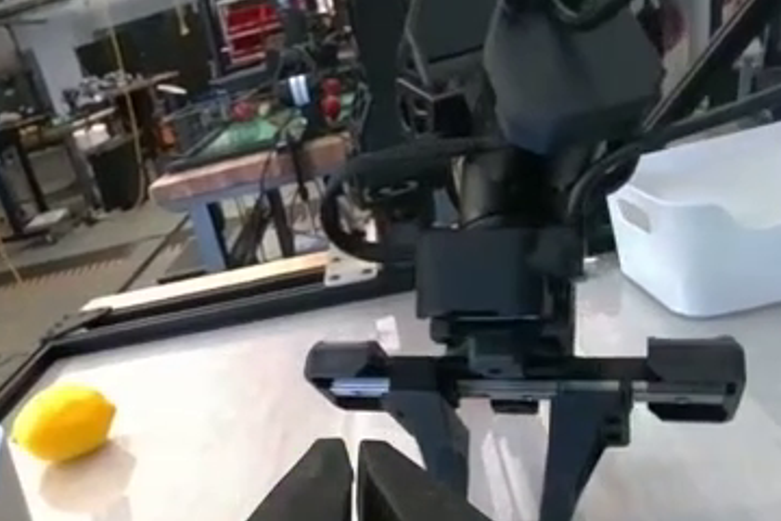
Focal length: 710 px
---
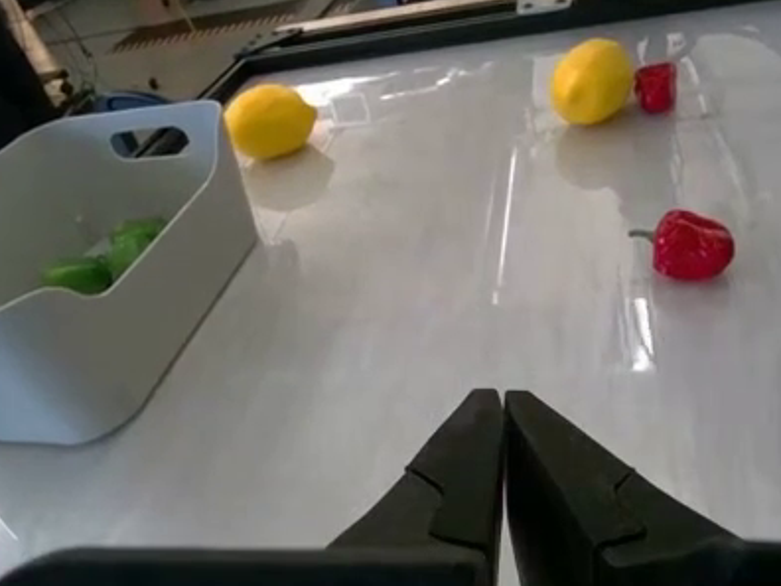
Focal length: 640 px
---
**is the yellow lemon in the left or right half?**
Right

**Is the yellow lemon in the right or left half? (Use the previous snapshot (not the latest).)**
Left

